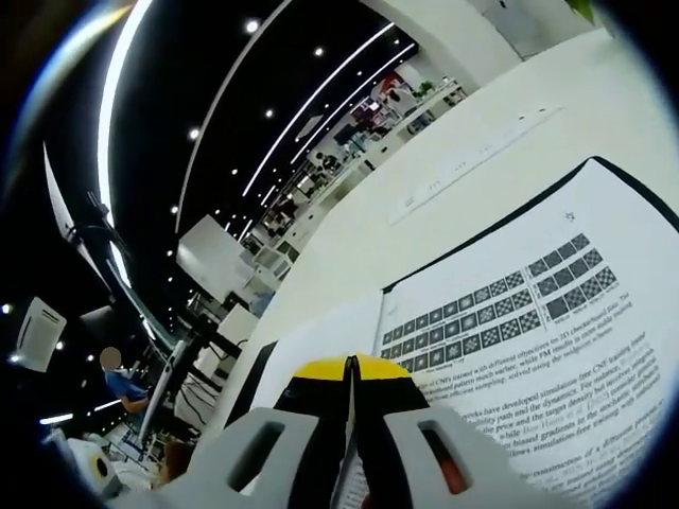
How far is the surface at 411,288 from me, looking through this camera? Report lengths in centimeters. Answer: Its depth is about 16.6 centimeters.
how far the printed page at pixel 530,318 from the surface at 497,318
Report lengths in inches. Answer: Approximately 0.7 inches.
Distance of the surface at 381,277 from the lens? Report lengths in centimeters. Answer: 23.3 centimeters or so.
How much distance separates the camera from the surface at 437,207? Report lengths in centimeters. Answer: I'd estimate 23.9 centimeters.
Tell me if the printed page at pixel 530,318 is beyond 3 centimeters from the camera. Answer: yes
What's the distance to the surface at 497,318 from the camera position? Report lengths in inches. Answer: I'd say 3.5 inches.
